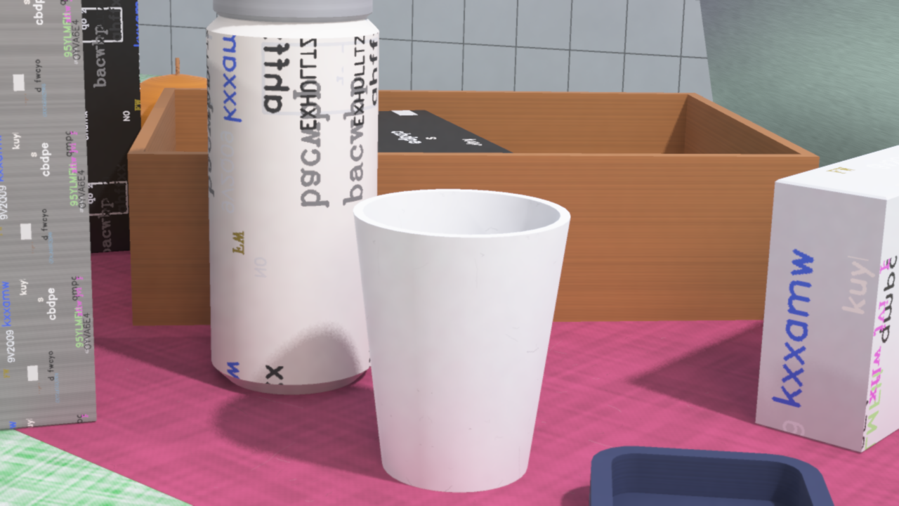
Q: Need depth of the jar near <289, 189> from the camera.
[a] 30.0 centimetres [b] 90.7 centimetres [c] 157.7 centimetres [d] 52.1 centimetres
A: d
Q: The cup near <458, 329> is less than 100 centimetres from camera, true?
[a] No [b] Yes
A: b
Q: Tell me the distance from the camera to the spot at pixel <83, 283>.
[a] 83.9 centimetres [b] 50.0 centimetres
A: b
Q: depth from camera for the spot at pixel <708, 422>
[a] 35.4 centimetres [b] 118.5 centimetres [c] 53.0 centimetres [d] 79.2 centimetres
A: c
